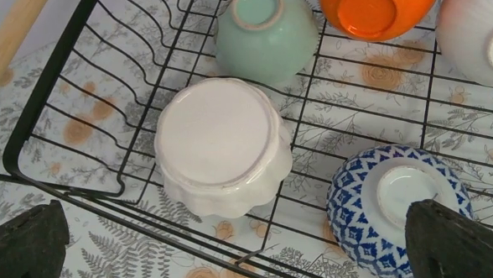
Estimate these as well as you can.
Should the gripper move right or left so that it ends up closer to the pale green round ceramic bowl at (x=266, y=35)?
right
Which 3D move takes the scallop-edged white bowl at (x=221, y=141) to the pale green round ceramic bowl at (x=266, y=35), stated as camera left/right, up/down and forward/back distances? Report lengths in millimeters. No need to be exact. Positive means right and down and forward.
44, -100, 28
